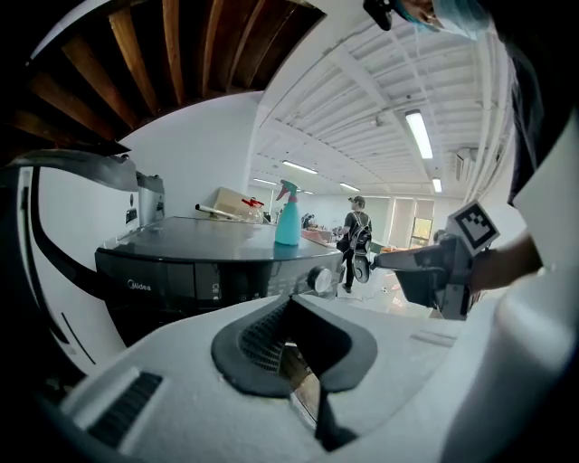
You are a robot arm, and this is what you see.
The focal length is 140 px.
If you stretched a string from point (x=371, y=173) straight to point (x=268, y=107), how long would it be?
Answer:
I'd say 12.3 feet.
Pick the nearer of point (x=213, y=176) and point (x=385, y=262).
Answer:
Point (x=385, y=262) is closest.
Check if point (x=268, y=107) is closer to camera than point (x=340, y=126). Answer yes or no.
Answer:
yes
